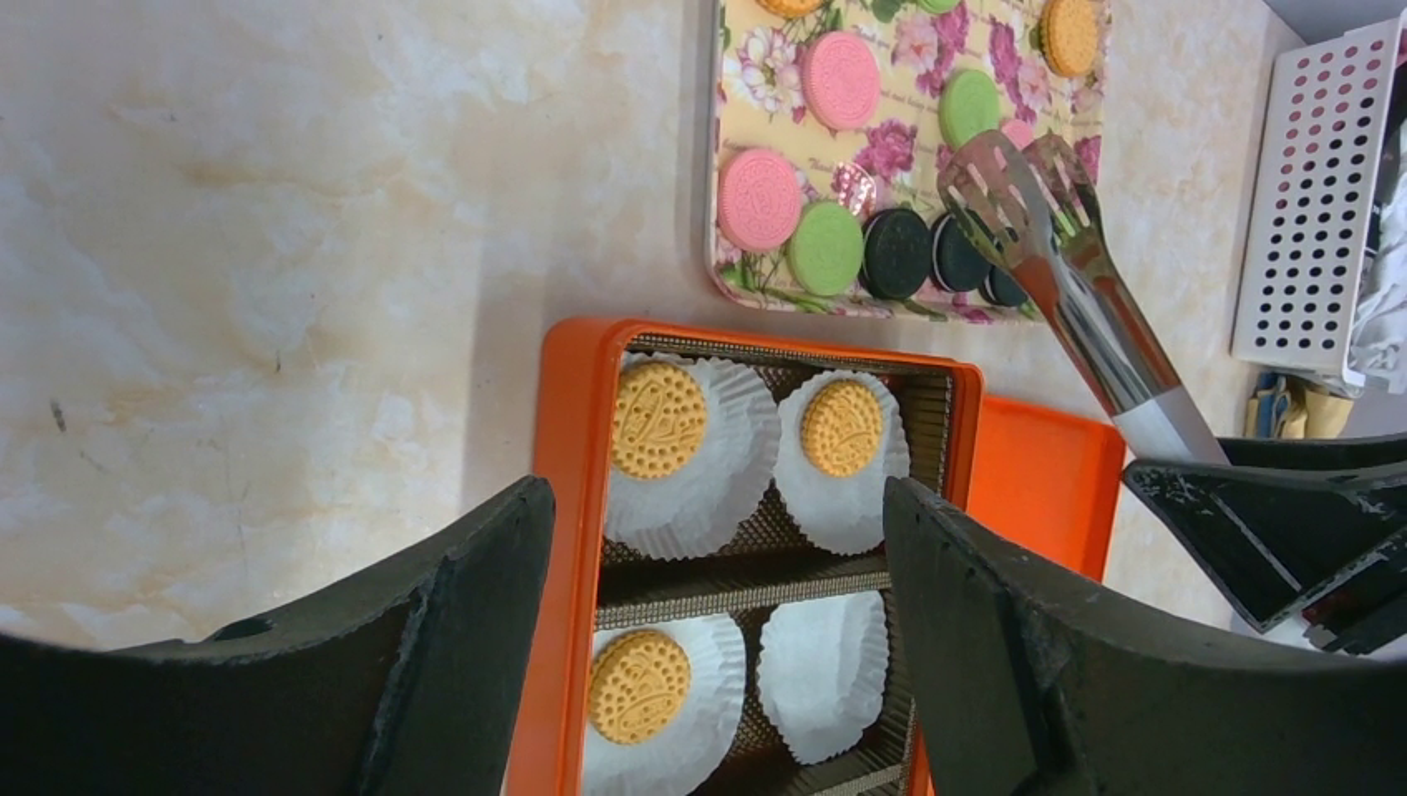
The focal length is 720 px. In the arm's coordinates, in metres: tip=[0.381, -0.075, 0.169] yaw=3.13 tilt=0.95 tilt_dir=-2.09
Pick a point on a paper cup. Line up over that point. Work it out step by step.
Paper cup: at (676, 514)
Spot straight below the gripper: (492, 423)
Error right in the picture ≈ 0.079 m
Error up in the picture ≈ -0.044 m
Picture right, in the arm's axes = (cos(yaw), sin(yaw)) = (cos(3.13), sin(3.13)) = (-1.000, 0.012)
Picture up, in the arm's axes = (-sin(yaw), cos(yaw)) = (-0.012, -1.000)
Move = error right · picture right + error up · picture up = 0.079 · (-1.000, 0.012) + (-0.044) · (-0.012, -1.000) = (-0.078, 0.045) m
New position = tip + move = (0.381, -0.075) + (-0.078, 0.045) = (0.303, -0.030) m
Length of the move = √((-0.078)² + 0.045²) = 0.090 m
Lined up before the move (within 0.02 m)? 0.090 ≥ 0.02, so no
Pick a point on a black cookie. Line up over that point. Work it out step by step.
Black cookie: at (896, 231)
Spot straight below the gripper: (492, 423)
Error right in the picture ≈ 0.201 m
Error up in the picture ≈ 0.088 m
Picture right, in the arm's axes = (cos(yaw), sin(yaw)) = (cos(3.13), sin(3.13)) = (-1.000, 0.012)
Picture up, in the arm's axes = (-sin(yaw), cos(yaw)) = (-0.012, -1.000)
Move = error right · picture right + error up · picture up = 0.201 · (-1.000, 0.012) + 0.088 · (-0.012, -1.000) = (-0.202, -0.086) m
New position = tip + move = (0.381, -0.075) + (-0.202, -0.086) = (0.179, -0.161) m
Length of the move = √((-0.202)² + (-0.086)²) = 0.220 m
Lined up before the move (within 0.02 m)? 0.220 ≥ 0.02, so no
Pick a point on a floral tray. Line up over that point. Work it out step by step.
Floral tray: at (979, 37)
Spot straight below the gripper: (492, 423)
Error right in the picture ≈ 0.271 m
Error up in the picture ≈ 0.203 m
Picture right, in the arm's axes = (cos(yaw), sin(yaw)) = (cos(3.13), sin(3.13)) = (-1.000, 0.012)
Picture up, in the arm's axes = (-sin(yaw), cos(yaw)) = (-0.012, -1.000)
Move = error right · picture right + error up · picture up = 0.271 · (-1.000, 0.012) + 0.203 · (-0.012, -1.000) = (-0.273, -0.200) m
New position = tip + move = (0.381, -0.075) + (-0.273, -0.200) = (0.108, -0.275) m
Length of the move = √((-0.273)² + (-0.200)²) = 0.338 m
Lined up before the move (within 0.02 m)? 0.338 ≥ 0.02, so no
